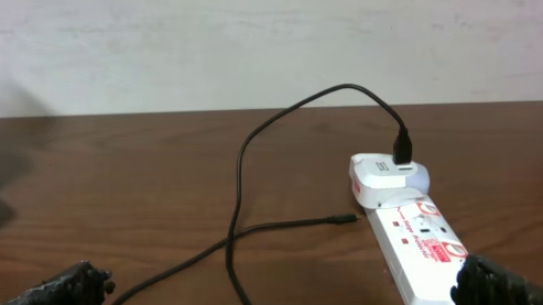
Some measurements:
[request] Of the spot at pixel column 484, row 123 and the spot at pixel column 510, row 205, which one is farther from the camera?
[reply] The spot at pixel column 484, row 123.
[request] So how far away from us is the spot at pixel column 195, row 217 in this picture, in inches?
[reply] 14.5 in.
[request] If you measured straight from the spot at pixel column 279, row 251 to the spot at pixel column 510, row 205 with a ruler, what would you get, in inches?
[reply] 9.8 in.
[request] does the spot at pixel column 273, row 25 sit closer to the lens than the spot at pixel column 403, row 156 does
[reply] No.
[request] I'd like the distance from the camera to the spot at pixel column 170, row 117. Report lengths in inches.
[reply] 23.3 in.
